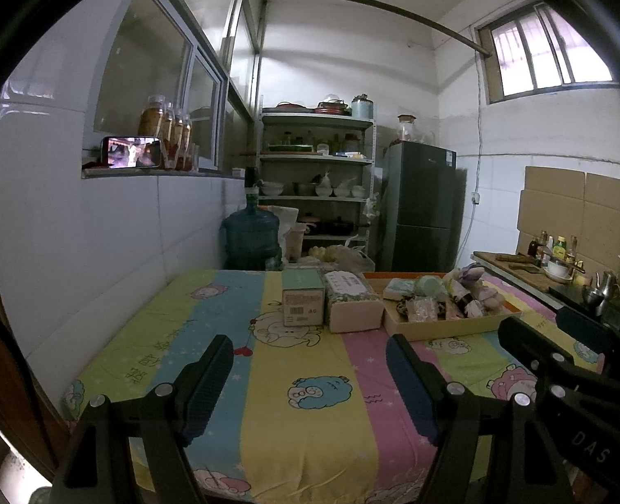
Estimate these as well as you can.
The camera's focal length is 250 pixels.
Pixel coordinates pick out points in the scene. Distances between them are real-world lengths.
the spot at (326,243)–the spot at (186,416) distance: 221 centimetres
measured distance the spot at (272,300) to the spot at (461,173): 237 centimetres
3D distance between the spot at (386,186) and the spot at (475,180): 87 centimetres
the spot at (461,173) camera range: 206 centimetres
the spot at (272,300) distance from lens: 48 centimetres
